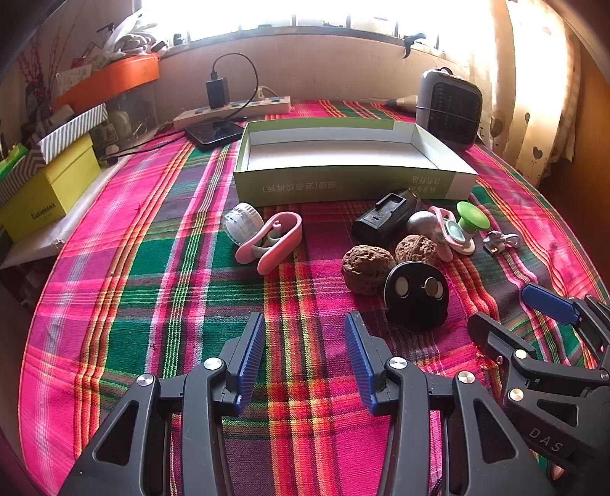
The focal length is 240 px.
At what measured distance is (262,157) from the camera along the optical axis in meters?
0.256

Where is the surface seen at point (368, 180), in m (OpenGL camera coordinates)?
(0.053, 0.066, -0.184)

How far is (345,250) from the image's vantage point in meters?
0.163

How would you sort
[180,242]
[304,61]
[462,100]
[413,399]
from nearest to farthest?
[413,399] → [180,242] → [462,100] → [304,61]

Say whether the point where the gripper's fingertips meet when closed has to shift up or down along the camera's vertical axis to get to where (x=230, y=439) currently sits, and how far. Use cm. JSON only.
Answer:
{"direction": "down", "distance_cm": 5.1}

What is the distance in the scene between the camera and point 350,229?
0.177 m

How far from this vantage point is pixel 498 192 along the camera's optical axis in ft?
0.763

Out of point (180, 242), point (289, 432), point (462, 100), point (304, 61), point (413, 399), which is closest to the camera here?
point (413, 399)

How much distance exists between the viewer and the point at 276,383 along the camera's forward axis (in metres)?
0.105

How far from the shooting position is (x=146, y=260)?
0.158 m

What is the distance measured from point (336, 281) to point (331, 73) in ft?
1.965

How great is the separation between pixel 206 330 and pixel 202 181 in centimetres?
17.5

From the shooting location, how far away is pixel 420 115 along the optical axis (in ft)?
0.968

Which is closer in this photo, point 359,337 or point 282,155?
point 359,337

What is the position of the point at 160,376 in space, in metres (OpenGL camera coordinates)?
(-0.082, -0.066, -0.103)

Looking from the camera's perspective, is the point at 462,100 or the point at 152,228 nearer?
the point at 152,228

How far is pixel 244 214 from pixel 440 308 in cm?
13.6

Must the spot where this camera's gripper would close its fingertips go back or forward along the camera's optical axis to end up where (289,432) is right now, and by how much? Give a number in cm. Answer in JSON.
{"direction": "back", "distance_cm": 4.2}

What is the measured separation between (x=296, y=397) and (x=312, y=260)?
8.8 cm

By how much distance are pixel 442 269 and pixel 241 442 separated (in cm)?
16.7

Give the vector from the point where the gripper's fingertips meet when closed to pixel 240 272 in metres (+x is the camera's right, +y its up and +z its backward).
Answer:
(-0.042, 0.026, -0.020)

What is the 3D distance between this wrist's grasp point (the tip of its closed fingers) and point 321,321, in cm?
1.0

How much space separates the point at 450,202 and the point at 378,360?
204 millimetres

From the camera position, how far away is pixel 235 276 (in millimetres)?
149

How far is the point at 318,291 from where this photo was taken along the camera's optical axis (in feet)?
0.461

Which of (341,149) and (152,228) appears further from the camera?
(341,149)

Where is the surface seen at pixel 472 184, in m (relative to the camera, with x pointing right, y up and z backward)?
(0.179, 0.079, -0.196)
